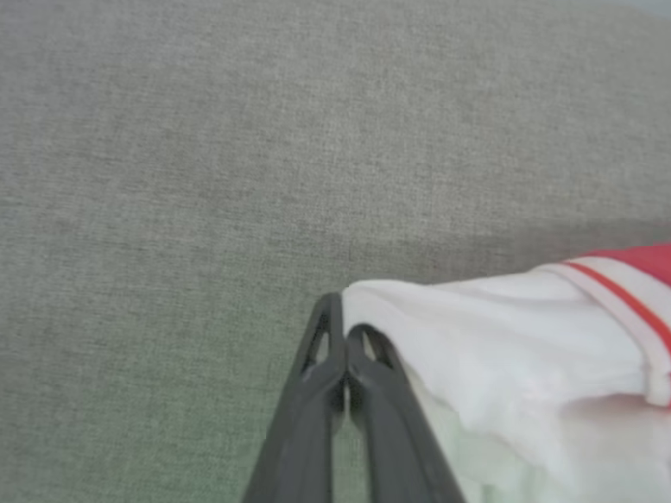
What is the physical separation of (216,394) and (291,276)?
0.168 ft

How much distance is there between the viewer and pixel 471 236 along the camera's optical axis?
177mm

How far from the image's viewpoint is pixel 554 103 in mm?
200

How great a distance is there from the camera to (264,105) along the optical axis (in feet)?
0.637

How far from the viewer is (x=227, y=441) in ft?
0.498

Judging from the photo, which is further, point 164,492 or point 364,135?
point 364,135

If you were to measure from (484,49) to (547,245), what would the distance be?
0.104m

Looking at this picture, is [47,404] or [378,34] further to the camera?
[378,34]

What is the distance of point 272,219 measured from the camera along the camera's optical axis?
0.583 feet

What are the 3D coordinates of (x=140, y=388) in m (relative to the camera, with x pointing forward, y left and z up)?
(0.156, 0.071, -0.050)

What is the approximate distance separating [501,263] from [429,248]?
0.030m

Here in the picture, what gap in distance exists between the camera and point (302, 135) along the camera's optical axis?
0.192 m

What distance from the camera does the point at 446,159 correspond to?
190 mm

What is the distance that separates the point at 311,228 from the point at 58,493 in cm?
12.9

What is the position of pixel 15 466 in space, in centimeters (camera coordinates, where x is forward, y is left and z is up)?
(14.8, 11.2, -7.5)

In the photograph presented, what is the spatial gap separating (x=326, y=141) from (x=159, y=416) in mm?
129

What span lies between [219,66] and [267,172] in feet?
0.191

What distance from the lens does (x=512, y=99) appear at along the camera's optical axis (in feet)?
0.656

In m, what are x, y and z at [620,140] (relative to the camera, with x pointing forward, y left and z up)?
(0.196, -0.136, 0.053)

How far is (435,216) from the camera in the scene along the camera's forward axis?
0.590ft

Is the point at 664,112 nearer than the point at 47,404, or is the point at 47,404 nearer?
the point at 47,404
